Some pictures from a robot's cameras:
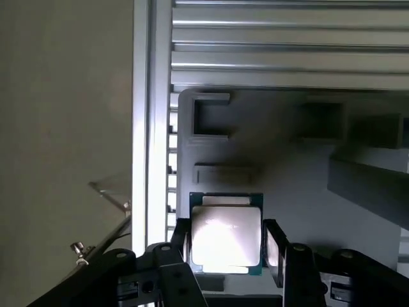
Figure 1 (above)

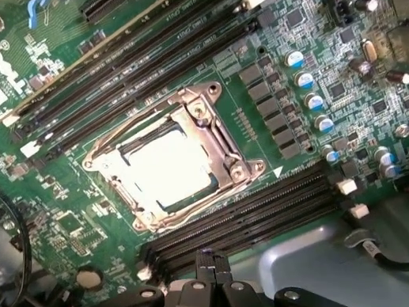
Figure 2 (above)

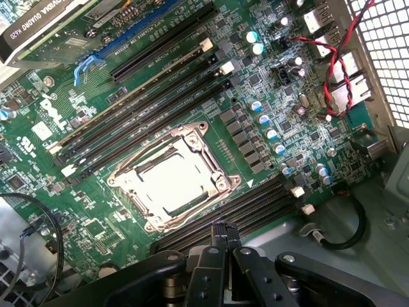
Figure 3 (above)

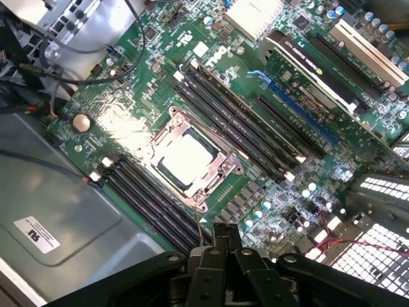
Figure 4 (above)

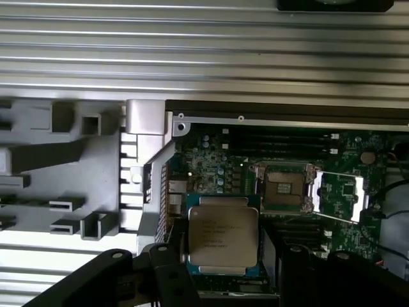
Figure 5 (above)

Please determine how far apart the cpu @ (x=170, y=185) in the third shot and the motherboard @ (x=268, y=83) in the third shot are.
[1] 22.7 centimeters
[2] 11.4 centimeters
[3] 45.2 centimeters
2

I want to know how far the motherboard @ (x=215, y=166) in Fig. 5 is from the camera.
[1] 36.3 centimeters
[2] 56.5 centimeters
1

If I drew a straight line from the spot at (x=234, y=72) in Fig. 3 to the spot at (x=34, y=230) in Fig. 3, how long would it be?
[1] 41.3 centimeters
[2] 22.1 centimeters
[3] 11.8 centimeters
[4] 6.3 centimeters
2

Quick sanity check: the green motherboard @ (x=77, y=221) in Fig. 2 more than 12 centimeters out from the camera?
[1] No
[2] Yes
2

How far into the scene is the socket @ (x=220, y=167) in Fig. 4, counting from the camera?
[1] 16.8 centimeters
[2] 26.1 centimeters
2

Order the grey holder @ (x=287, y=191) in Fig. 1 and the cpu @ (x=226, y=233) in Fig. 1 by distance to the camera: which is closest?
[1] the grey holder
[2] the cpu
2

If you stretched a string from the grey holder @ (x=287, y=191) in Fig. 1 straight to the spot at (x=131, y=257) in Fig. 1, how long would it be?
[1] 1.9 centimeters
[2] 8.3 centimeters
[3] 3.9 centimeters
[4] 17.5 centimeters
4

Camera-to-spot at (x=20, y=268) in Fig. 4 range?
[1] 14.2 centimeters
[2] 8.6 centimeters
1

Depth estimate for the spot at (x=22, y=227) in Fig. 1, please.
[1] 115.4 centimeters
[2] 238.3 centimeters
1

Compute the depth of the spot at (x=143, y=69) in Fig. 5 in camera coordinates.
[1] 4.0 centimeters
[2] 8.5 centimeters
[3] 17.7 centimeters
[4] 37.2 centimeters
4

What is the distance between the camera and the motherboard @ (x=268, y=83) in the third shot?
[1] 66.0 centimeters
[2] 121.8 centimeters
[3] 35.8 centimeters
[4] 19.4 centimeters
4

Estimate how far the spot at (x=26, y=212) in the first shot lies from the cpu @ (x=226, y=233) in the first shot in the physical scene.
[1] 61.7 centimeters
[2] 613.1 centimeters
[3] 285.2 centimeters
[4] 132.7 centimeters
4

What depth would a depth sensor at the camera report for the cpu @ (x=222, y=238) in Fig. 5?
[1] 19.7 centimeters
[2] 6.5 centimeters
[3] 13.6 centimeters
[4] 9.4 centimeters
3

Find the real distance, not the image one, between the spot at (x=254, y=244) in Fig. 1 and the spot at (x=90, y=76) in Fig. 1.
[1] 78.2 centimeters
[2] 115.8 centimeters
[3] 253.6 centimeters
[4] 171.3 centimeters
2

